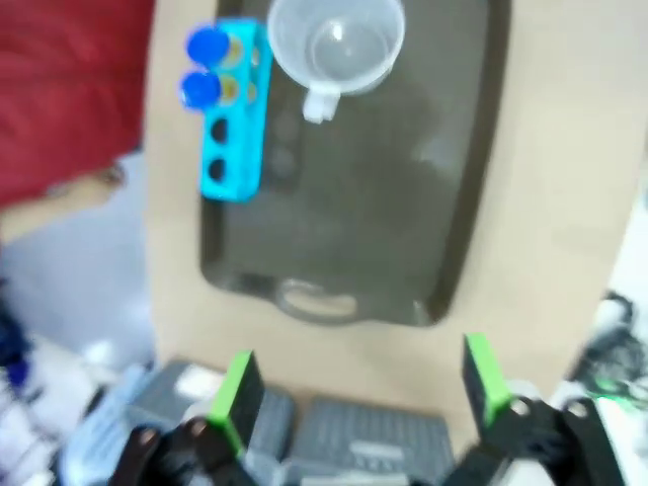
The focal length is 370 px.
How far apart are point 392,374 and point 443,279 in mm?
153

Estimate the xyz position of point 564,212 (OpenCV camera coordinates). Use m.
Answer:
(0.265, -0.041, 0.352)

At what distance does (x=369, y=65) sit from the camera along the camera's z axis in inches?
12.89

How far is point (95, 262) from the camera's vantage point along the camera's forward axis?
1.60 meters

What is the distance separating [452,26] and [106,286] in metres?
1.87

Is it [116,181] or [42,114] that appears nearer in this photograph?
[42,114]

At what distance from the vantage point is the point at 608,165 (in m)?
0.32

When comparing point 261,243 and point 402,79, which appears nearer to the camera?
point 402,79

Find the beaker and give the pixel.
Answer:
[336,46]

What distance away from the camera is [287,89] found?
0.35 metres

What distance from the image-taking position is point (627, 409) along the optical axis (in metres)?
0.50

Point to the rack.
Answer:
(233,111)

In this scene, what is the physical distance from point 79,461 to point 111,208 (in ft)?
3.65

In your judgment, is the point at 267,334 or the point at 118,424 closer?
the point at 267,334

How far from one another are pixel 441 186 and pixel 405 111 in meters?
0.08

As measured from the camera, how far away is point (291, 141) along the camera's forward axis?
36.6 centimetres

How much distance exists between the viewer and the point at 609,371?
0.53 meters

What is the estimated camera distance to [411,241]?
15.22 inches

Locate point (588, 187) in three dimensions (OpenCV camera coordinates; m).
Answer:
(0.294, -0.069, 0.337)

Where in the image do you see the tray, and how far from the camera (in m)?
(344, 223), 0.390 m
